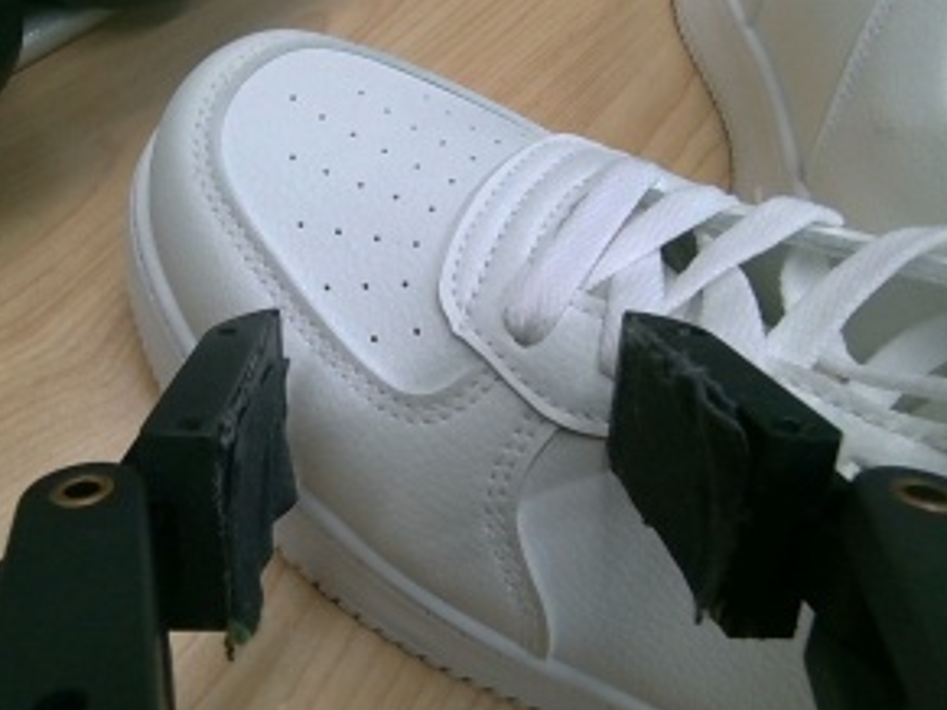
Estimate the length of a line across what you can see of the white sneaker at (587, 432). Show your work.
True span ≈ 10.2 cm
Edges: (517, 696), (658, 171)
Span in pixels = √((658 − 517)² + (696 − 171)²) = 544 px
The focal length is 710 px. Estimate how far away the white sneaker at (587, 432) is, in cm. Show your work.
Distance = focal length × true span / span in pixels = 710 × 10.2 / 544 = 13.3 cm
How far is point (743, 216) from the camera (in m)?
0.119
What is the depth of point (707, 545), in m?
0.077
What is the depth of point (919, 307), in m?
0.112
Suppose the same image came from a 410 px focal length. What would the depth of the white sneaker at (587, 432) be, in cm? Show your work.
Distance = focal length × true span / span in pixels = 410 × 10.2 / 544 = 7.7 cm
